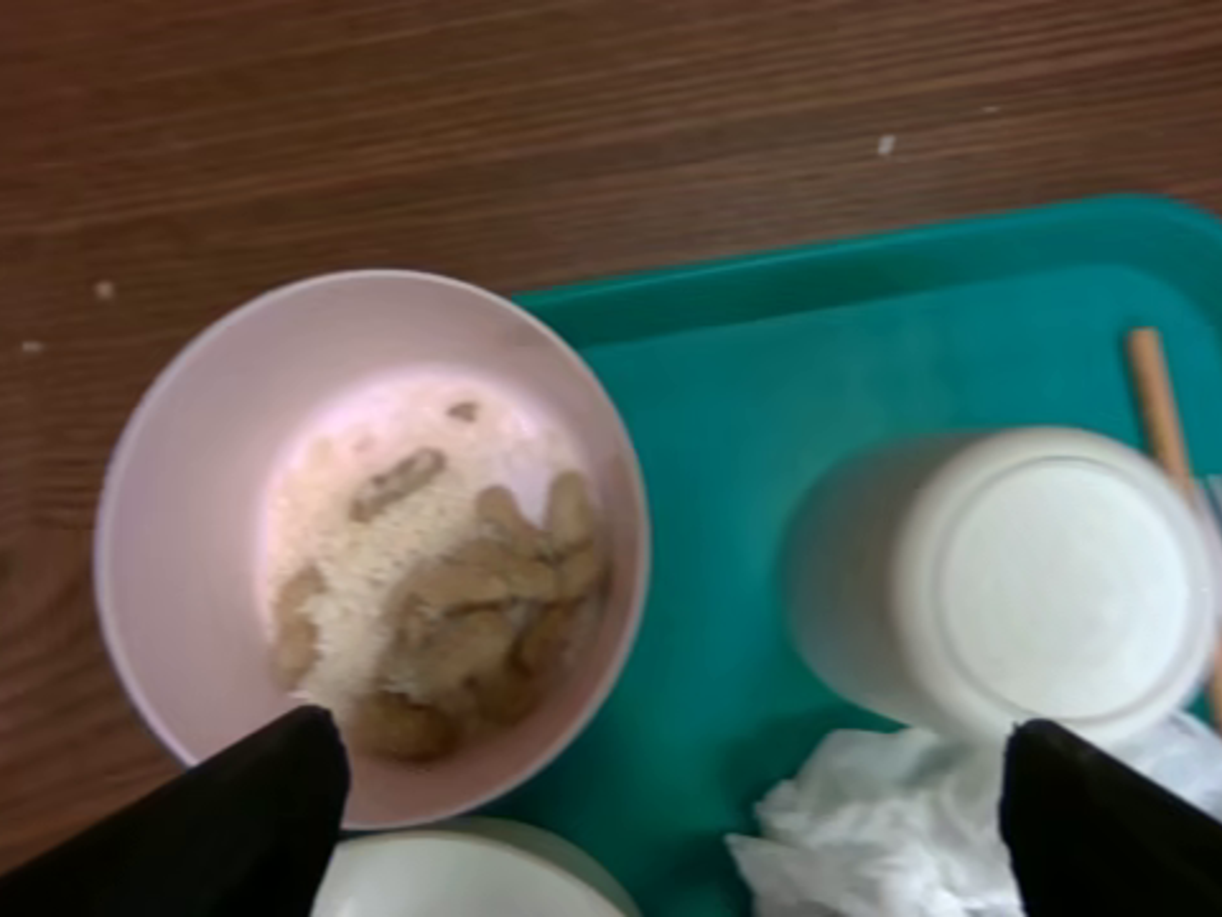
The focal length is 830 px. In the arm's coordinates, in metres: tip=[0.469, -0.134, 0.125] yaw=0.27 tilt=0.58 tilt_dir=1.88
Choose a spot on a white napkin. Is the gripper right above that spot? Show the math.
White napkin: pixel (882, 844)
Going straight down, the gripper lands at: (682, 649)
Gap right in the picture: about 0.046 m
Gap up in the picture: about -0.040 m
Picture right, in the arm's axes = (cos(yaw), sin(yaw)) = (cos(0.27), sin(0.27)) = (0.964, 0.267)
Picture up, in the arm's axes = (-sin(yaw), cos(yaw)) = (-0.267, 0.964)
Move = gap right * picture right + gap up * picture up = 0.046 * (0.964, 0.267) + (-0.040) * (-0.267, 0.964) = (0.055, -0.026) m
Goal = tip + move = (0.469, -0.134) + (0.055, -0.026) = (0.524, -0.160) m
Distance to move = sqrt(0.055^2 + (-0.026)^2) = 0.061 m
Lined up (within 0.02 m)? 0.061 >= 0.02, so no
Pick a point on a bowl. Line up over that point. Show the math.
Bowl: pixel (327, 334)
Going straight down, the gripper lands at: (682, 649)
Gap right in the picture: about -0.086 m
Gap up in the picture: about 0.076 m
Picture right, in the arm's axes = (cos(yaw), sin(yaw)) = (cos(0.27), sin(0.27)) = (0.964, 0.267)
Picture up, in the arm's axes = (-sin(yaw), cos(yaw)) = (-0.267, 0.964)
Move = gap right * picture right + gap up * picture up = -0.086 * (0.964, 0.267) + 0.076 * (-0.267, 0.964) = (-0.103, 0.050) m
Goal = tip + move = (0.469, -0.134) + (-0.103, 0.050) = (0.366, -0.084) m
Distance to move = sqrt((-0.103)^2 + 0.050^2) = 0.114 m
Lined up to begin with (within 0.02 m)? 0.114 >= 0.02, so no
